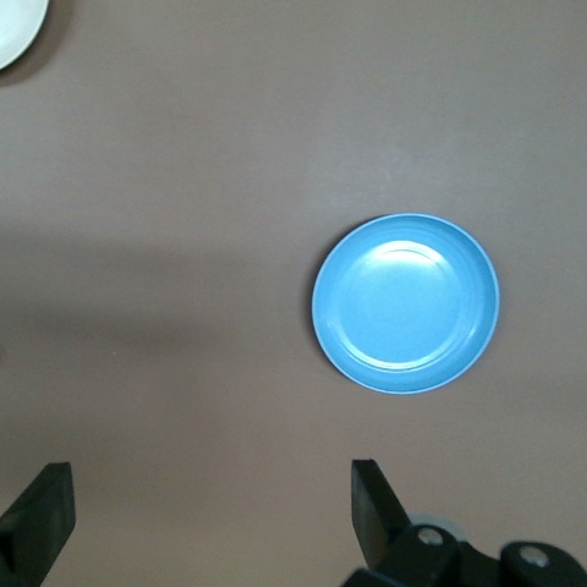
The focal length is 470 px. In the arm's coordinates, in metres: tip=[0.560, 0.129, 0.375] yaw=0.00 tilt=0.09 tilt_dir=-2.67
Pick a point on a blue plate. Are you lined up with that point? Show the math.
Blue plate: at (406, 303)
Where the gripper would land: (258, 296)
Offset right in the image ≈ 0.165 m
Offset up in the image ≈ -0.008 m
Image right, in the arm's axes = (cos(yaw), sin(yaw)) = (cos(0.00), sin(0.00)) = (1.000, 0.000)
Image up, in the arm's axes = (-sin(yaw), cos(yaw)) = (0.000, 1.000)
Move = offset right · image right + offset up · image up = 0.165 · (1.000, 0.000) + (-0.008) · (0.000, 1.000) = (0.165, -0.008) m
Goal = tip + move = (0.560, 0.129) + (0.165, -0.008) = (0.725, 0.121) m
Distance to move = √(0.165² + (-0.008)²) = 0.165 m
Lined up (within 0.02 m)? 0.165 ≥ 0.02, so no
